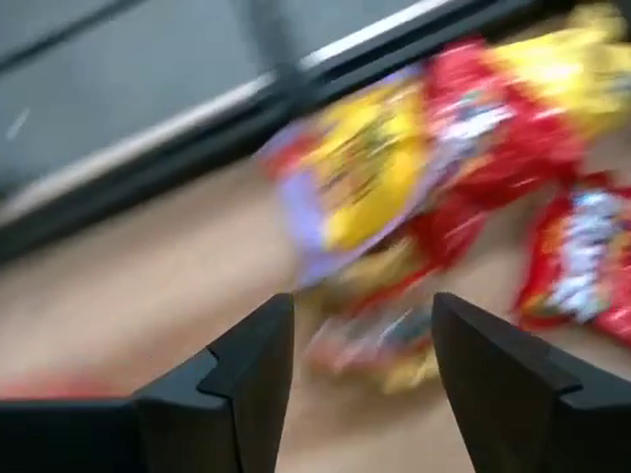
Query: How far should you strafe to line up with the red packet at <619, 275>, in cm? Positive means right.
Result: +10.3
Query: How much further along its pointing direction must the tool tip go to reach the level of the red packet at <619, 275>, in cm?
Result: 5.4
